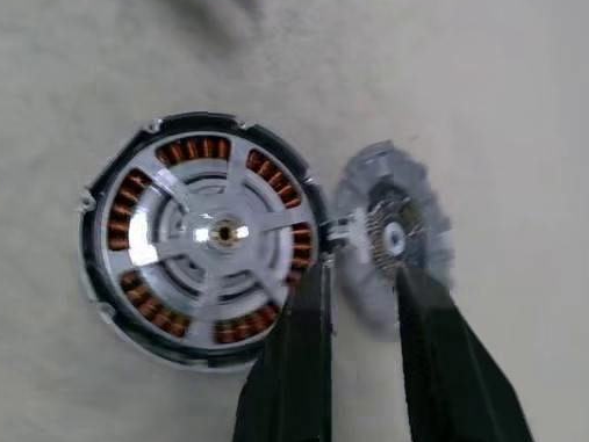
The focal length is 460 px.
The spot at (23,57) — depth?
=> 156 mm, roughly.
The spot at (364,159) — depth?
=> 201 mm, roughly.
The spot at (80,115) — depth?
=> 158 mm, roughly.
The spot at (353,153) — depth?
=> 209 mm, roughly.
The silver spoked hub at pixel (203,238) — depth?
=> 148 mm, roughly.
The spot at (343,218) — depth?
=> 178 mm, roughly.
